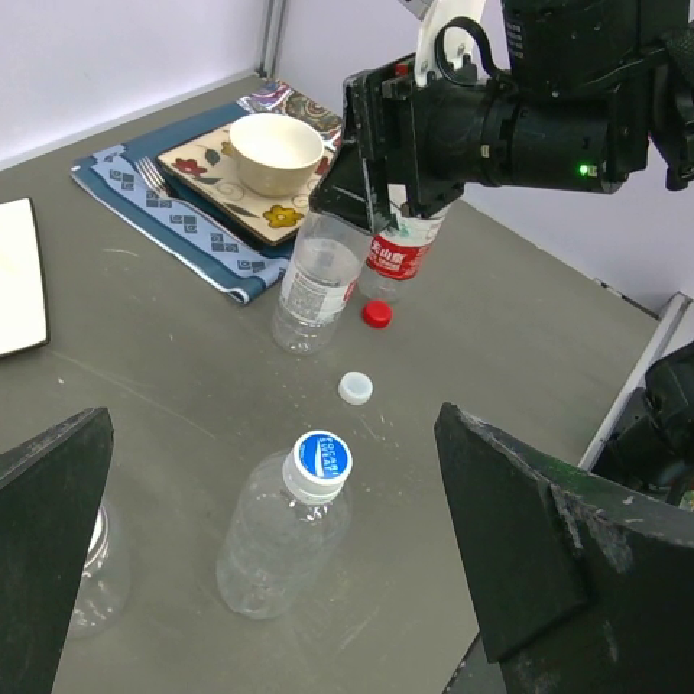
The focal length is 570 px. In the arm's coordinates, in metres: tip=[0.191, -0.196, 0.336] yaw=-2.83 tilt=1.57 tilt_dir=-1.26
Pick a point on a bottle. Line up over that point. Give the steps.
Bottle: at (291, 521)
Where the gripper would land: (207, 668)
Offset right in the picture: about 0.032 m
Offset up in the picture: about 0.039 m
Picture right, in the arm's axes = (cos(yaw), sin(yaw)) = (cos(-2.83), sin(-2.83)) = (-0.952, -0.307)
Picture up, in the arm's axes = (-sin(yaw), cos(yaw)) = (0.307, -0.952)
Move = offset right * picture right + offset up * picture up = 0.032 * (-0.952, -0.307) + 0.039 * (0.307, -0.952) = (-0.018, -0.047) m
New position = tip + move = (0.191, -0.196) + (-0.018, -0.047) = (0.173, -0.243) m
Distance to move = sqrt((-0.018)^2 + (-0.047)^2) = 0.050 m
Lined up already (within 0.02 m)? 0.050 >= 0.02, so no
